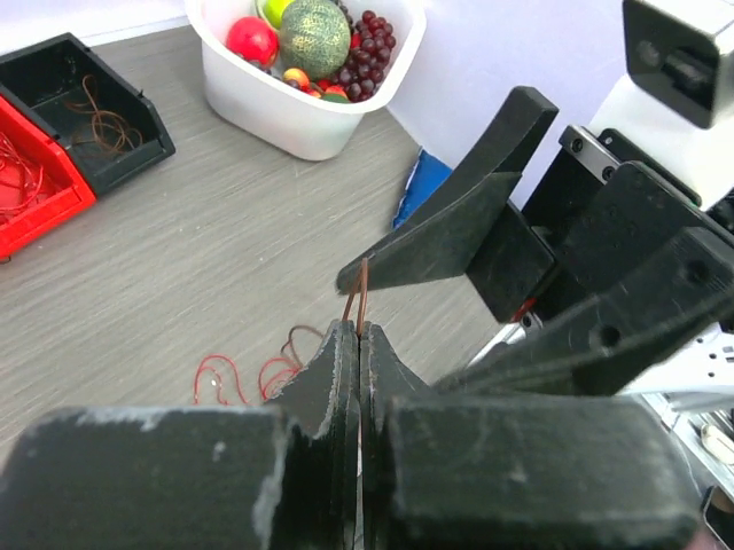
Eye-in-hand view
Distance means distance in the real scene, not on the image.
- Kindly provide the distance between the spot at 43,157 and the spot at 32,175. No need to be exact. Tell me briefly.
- 46 mm or so.
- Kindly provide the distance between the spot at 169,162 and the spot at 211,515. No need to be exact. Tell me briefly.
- 666 mm or so.
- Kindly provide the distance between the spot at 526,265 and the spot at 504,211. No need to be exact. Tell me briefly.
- 29 mm or so.
